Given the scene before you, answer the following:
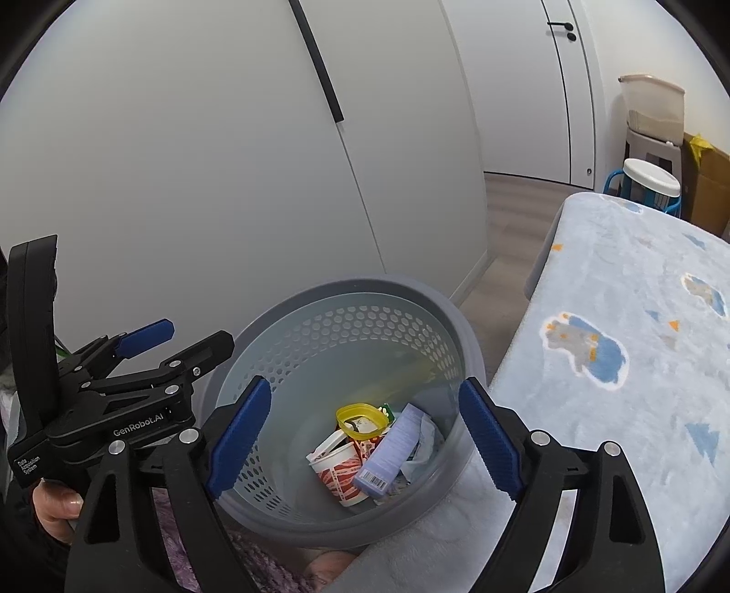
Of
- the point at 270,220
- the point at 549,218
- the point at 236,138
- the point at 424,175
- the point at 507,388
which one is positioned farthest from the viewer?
the point at 549,218

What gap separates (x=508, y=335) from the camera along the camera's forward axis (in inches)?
28.83

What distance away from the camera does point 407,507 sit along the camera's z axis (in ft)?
0.415

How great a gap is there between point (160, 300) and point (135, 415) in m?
0.261

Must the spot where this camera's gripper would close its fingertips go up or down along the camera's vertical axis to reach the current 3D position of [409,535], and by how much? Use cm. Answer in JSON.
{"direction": "down", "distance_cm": 10.2}

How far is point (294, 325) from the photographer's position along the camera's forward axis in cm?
33.0

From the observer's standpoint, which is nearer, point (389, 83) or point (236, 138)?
point (236, 138)

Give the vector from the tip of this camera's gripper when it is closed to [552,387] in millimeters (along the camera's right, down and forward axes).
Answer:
(136, 23, 37)

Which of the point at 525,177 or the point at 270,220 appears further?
the point at 525,177

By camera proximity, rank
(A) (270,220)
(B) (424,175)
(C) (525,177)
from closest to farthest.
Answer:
(A) (270,220) < (B) (424,175) < (C) (525,177)

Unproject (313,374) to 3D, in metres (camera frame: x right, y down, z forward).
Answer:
(-0.071, 0.094, 0.370)

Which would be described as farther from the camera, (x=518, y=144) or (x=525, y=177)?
(x=525, y=177)

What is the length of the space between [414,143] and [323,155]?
0.771ft

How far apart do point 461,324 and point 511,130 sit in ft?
5.592

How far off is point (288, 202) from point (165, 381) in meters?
0.325

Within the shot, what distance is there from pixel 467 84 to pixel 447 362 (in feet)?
2.593

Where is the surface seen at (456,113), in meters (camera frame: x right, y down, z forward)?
(0.239, -0.505, 0.583)

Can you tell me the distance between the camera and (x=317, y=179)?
1.296 ft

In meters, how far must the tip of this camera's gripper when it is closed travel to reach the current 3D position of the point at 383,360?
0.241

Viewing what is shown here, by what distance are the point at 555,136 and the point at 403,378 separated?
164.1 centimetres

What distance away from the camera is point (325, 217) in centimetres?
42.9

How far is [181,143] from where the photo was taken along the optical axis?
0.238 metres

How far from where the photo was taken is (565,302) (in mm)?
214

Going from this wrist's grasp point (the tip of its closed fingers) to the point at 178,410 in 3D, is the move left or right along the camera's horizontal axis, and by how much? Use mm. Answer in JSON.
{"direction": "left", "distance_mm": 83}

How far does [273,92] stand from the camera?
0.949ft

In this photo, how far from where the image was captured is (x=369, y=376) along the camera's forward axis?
1.293 feet

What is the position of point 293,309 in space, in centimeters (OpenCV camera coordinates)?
(-8.4, 0.5, 32.2)
